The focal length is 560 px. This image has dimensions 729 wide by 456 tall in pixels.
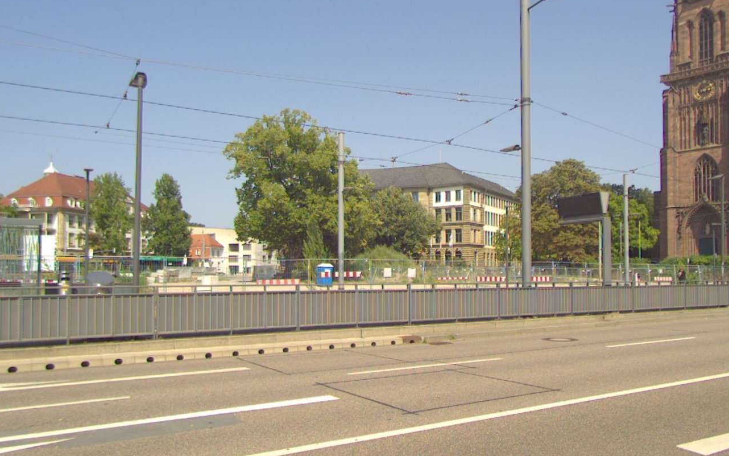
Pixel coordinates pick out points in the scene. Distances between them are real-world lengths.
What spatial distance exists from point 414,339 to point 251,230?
2259 inches

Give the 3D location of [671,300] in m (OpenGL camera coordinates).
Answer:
(10.22, -2.32, -18.71)

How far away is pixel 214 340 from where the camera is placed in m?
10.5

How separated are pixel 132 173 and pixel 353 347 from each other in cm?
512

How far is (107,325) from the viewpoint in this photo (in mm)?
9641

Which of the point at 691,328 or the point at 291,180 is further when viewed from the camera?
the point at 291,180

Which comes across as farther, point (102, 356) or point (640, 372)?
point (102, 356)

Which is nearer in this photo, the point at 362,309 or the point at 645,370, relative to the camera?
the point at 645,370

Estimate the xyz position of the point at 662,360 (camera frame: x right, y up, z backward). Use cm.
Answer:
(450, -193, -846)

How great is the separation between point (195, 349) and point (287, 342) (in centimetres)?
182

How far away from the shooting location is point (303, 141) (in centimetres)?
7085

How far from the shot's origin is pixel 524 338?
39.2 ft

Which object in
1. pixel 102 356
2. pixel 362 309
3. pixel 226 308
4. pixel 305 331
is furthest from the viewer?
pixel 362 309

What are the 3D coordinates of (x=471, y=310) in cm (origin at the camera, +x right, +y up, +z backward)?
(270, -201, -1412)

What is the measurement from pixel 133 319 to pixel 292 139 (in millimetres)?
61772

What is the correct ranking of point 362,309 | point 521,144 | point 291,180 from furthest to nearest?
point 291,180
point 521,144
point 362,309

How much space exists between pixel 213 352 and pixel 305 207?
58405mm

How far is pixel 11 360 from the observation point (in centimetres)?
838

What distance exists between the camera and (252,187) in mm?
70795

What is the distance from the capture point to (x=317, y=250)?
55.7 metres

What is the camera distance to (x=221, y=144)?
67308 mm

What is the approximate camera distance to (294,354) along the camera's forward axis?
32.0 feet

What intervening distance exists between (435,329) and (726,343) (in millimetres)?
5725
